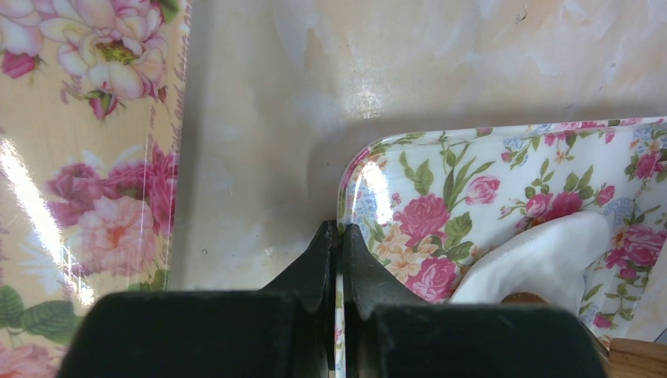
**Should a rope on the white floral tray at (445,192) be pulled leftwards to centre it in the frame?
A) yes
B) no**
A

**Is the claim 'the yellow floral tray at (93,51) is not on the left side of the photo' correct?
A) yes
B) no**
B

